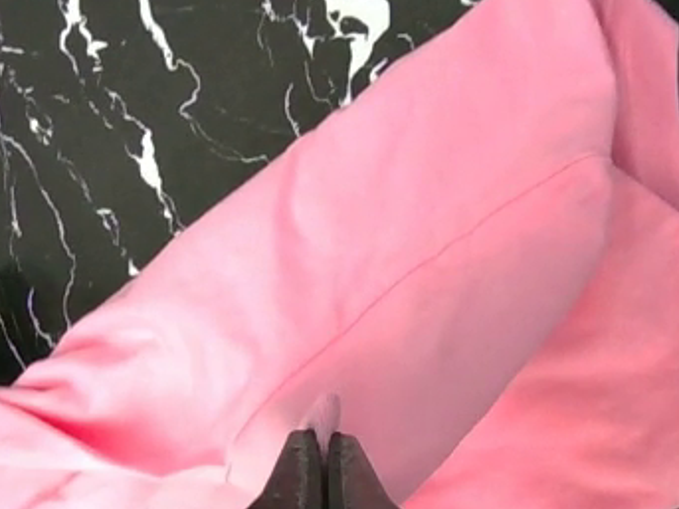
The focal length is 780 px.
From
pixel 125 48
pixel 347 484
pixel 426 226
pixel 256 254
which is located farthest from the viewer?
pixel 125 48

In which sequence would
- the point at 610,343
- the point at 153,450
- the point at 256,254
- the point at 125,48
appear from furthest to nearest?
the point at 125,48 > the point at 153,450 > the point at 256,254 > the point at 610,343

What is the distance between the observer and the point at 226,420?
0.341 metres

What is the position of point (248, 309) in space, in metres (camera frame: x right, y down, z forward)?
(-0.039, 0.024, 0.332)

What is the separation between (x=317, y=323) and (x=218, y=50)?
14.1cm

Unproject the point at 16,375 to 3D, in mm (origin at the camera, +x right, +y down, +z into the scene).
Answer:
(-182, 68, 430)

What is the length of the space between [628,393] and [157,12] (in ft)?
0.911

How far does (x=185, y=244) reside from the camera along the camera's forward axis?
35.1cm

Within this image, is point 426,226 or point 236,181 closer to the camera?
point 426,226

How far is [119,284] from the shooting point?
15.56 inches

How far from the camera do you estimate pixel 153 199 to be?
386 millimetres

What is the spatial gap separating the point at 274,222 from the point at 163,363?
8.8 cm

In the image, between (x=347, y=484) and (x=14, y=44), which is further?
(x=14, y=44)

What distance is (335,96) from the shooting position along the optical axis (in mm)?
341

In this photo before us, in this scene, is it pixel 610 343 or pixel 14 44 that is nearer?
pixel 610 343

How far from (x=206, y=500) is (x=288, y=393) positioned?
0.077 meters

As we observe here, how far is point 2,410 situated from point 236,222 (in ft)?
0.589

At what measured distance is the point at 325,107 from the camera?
1.124ft

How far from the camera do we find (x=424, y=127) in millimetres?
300

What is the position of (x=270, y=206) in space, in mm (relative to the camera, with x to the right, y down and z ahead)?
(-29, -19, 329)

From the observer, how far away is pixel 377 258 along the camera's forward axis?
12.04 inches

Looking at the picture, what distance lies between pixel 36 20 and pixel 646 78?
31.4 cm

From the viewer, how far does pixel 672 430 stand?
0.846ft
